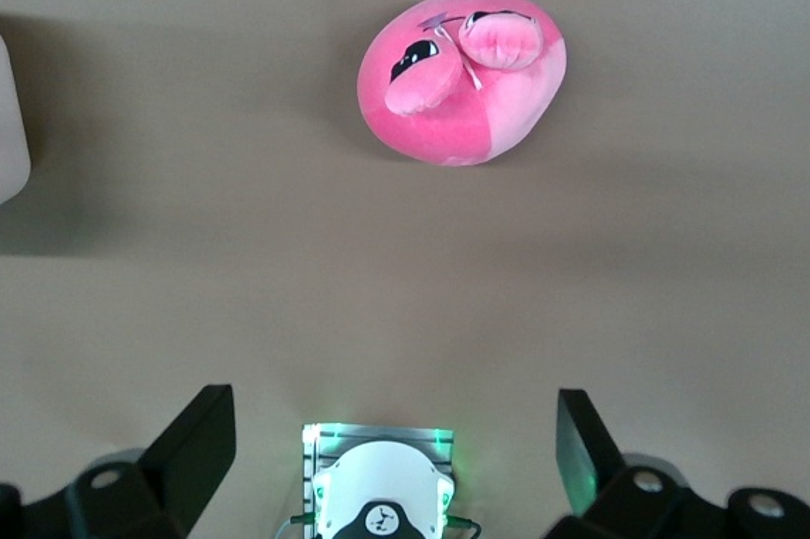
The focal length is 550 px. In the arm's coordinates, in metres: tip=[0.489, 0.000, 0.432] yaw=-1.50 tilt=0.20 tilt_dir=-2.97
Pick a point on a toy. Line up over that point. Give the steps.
Toy: at (460, 72)
Going straight down, the gripper lands at: (413, 154)
Offset right in the image: about 0.035 m
Offset up in the image: about 0.075 m
Image right, in the arm's axes = (cos(yaw), sin(yaw)) = (cos(-1.50), sin(-1.50)) = (0.071, -0.997)
Image up, in the arm's axes = (-sin(yaw), cos(yaw)) = (0.997, 0.071)
Move = offset right * image right + offset up * image up = 0.035 * (0.071, -0.997) + 0.075 * (0.997, 0.071) = (0.077, -0.030) m
Target = tip + move = (0.489, 0.000) + (0.077, -0.030) = (0.566, -0.030) m
Distance to move = sqrt(0.077^2 + (-0.030)^2) = 0.083 m
Lined up before the move (within 0.02 m)? 0.083 >= 0.02, so no
